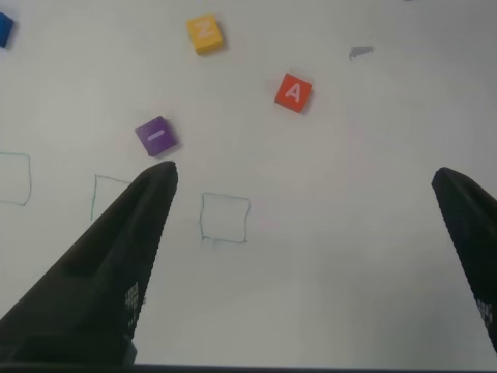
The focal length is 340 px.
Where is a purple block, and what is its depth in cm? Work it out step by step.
Pixel: (154, 134)
Opposite edges: (149, 123), (164, 150)
Span in pixels = sqrt((164 - 149)^2 + (150 - 123)^2) = 31 px
Physical span: about 3.0 cm
Distance from the camera = focal length * physical span / span in pixels = 340 * 3.0 / 31 = 32.9 cm
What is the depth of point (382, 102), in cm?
37.3
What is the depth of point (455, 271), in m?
0.385
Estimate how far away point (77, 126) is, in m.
0.342
